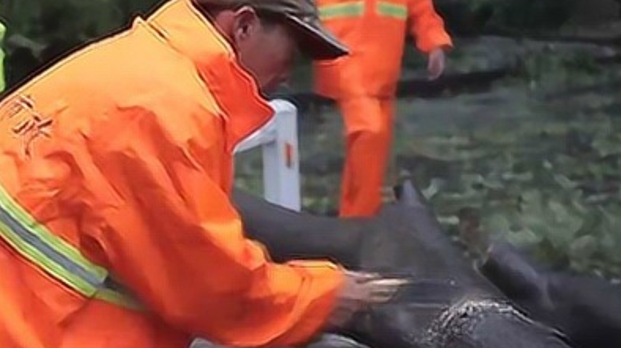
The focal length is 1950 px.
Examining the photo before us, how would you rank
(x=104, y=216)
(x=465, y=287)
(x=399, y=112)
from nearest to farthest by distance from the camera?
(x=104, y=216) → (x=465, y=287) → (x=399, y=112)

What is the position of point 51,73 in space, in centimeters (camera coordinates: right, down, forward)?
(-45, -17, 335)

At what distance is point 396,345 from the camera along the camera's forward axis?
3907mm

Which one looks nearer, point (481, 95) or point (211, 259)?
point (211, 259)

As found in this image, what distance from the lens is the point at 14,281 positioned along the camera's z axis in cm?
325

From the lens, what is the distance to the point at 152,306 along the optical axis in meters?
3.31

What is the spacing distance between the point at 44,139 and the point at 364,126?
5317mm

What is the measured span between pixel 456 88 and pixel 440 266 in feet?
37.9

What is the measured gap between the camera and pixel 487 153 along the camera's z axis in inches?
473

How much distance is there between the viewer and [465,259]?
4.28 metres

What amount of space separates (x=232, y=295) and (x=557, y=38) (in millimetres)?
14931

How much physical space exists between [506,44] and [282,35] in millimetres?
14173

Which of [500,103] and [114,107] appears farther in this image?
[500,103]

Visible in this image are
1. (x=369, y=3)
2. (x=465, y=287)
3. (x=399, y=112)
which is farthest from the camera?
(x=399, y=112)

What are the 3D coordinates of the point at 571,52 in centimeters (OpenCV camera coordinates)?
(228, -106, 1699)

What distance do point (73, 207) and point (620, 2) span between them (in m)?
17.4

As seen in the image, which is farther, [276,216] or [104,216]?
[276,216]

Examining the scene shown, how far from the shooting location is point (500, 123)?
13.4 m

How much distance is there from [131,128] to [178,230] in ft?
0.61

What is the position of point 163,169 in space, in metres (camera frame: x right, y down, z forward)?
(-0.24, -0.01, 3.17)

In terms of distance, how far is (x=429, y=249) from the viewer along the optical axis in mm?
4048

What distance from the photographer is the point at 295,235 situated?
15.2 feet

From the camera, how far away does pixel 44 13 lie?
1424cm
